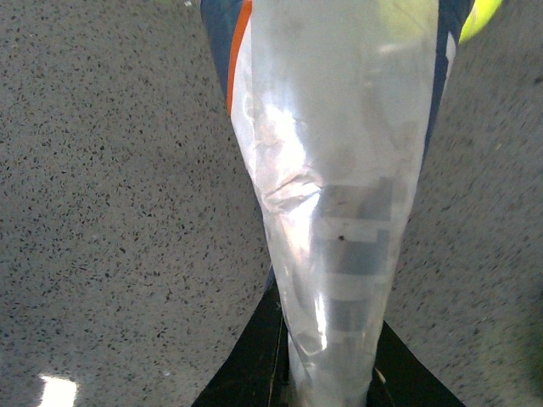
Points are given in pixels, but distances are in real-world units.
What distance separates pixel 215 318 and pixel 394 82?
0.172 meters

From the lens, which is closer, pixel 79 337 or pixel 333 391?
pixel 333 391

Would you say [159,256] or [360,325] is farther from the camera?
[159,256]

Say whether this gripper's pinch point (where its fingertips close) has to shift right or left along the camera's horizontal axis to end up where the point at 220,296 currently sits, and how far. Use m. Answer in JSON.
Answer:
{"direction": "left", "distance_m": 0.039}

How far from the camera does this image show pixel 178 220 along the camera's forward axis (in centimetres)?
20.5

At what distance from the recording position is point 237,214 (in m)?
0.206

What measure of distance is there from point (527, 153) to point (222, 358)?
226mm

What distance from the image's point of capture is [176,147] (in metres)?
0.210

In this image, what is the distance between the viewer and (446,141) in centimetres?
21.2

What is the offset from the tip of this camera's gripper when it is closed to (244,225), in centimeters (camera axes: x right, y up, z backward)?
(-2.4, 1.1, -10.4)

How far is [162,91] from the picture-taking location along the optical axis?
0.215 metres

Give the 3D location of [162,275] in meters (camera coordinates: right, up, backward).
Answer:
(-0.065, -0.041, -0.202)

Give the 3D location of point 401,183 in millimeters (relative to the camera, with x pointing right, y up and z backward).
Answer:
(24, 4, -63)

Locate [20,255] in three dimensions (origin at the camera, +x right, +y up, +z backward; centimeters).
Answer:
(-15.2, -2.9, -20.2)

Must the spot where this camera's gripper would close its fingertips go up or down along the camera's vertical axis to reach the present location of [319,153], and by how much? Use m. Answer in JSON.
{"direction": "up", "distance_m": 0.032}

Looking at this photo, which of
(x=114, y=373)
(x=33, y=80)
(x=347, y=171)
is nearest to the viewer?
(x=347, y=171)

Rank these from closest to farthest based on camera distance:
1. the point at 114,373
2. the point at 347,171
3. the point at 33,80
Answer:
1. the point at 347,171
2. the point at 114,373
3. the point at 33,80

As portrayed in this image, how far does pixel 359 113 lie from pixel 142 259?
176 mm

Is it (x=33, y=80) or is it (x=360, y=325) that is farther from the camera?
(x=33, y=80)

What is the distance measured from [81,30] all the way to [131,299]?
0.179 meters

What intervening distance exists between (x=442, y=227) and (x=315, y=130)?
0.175m

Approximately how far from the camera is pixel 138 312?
0.654 ft

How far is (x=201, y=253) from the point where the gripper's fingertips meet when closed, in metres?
0.114

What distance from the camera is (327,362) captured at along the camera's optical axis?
2.52 inches

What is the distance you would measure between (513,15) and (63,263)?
327mm

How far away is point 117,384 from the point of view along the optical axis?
0.640 ft

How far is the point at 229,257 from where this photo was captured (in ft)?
0.665
